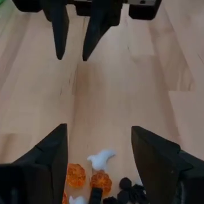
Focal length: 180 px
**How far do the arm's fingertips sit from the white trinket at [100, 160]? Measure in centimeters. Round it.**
About 10 cm.

